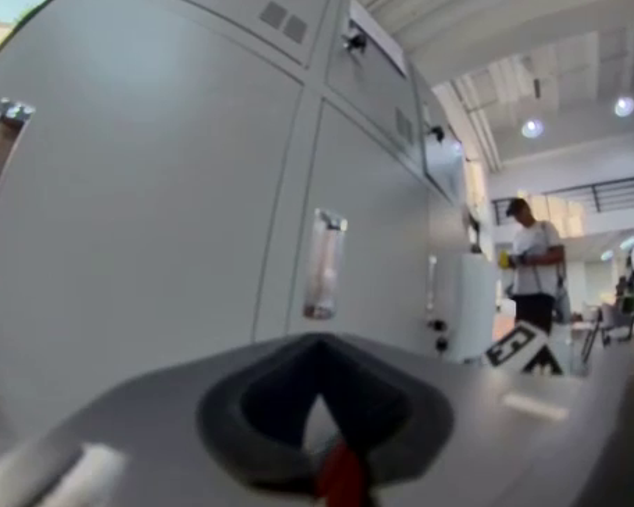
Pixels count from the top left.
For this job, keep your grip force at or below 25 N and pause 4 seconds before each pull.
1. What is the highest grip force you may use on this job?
25 N
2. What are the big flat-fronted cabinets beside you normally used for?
Storing things
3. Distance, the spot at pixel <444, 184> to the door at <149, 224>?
About 23.4 inches
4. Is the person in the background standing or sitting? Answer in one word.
Standing
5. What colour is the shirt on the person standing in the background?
White
